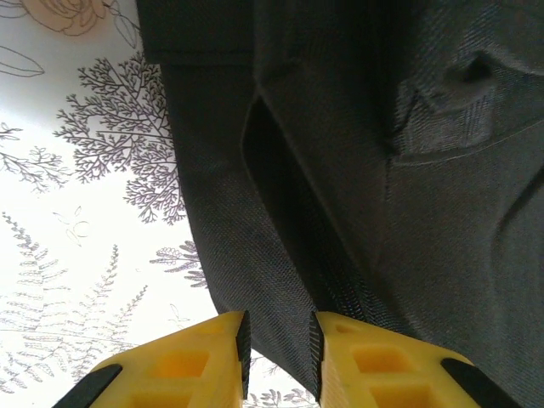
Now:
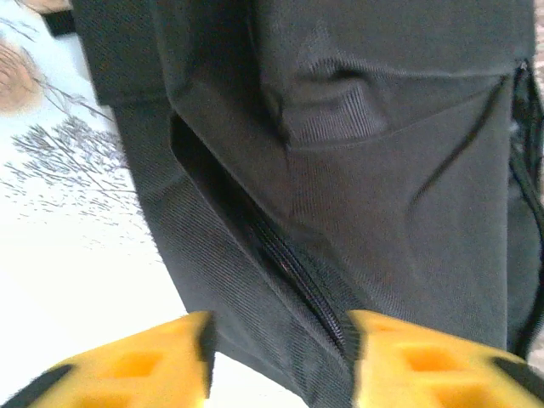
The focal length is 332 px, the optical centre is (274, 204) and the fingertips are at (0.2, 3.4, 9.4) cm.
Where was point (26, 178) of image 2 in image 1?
[88, 114]
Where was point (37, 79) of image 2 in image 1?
[108, 4]
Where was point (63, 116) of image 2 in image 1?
[129, 52]
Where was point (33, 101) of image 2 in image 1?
[103, 29]
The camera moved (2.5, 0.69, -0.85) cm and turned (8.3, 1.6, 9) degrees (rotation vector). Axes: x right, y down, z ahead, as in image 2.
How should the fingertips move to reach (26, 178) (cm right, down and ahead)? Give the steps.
Same point in image 1: (88, 114)
Lens distortion: small
Corrected for the turn = (88, 114) rotated by (-8.3, -1.6, -9) degrees = (72, 193)
Parallax in x = 72 - 26 = 46 px
Pixels from centre = 72 - 274 = -202 px
Depth = (focal length · move right - pixels from centre · move ahead) / parallax = (332 · 2.5 - (-202) · (-0.85)) / 46 = (830 - 171.7) / 46 = 658.3 / 46 = 14.3 cm
Right of the camera = (x - centre x) · depth / focal length = (26 - 274) · 14.3 / 332 = -10.7 cm
Down from the camera = (y - centre y) · depth / focal length = (178 - 204) · 14.3 / 332 = -1.1 cm
Offset = (right, down, depth) - fingertips = (-10.7, -1.1, 14.3) - (0.2, 3.4, 9.4) = (-10.9, -4.5, 4.9) cm
Between the fingers? no
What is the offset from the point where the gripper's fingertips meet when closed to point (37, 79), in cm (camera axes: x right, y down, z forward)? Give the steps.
Same point in image 1: (108, 4)
Lens distortion: small
Corrected for the turn = (108, 4) rotated by (-8.3, -1.6, -9) degrees = (84, 89)
Parallax in x = 84 - 37 = 47 px
Pixels from centre = 84 - 274 = -190 px
Depth = (focal length · move right - pixels from centre · move ahead) / parallax = (332 · 2.5 - (-190) · (-0.85)) / 47 = (830 - 161.5) / 47 = 668.5 / 47 = 14.2 cm
Right of the camera ≈ -10.3 cm
Down from the camera ≈ -5.4 cm
Offset = (right, down, depth) - fingertips = (-10.3, -5.4, 14.2) - (0.2, 3.4, 9.4) = (-10.5, -8.8, 4.8) cm
Between the fingers? no
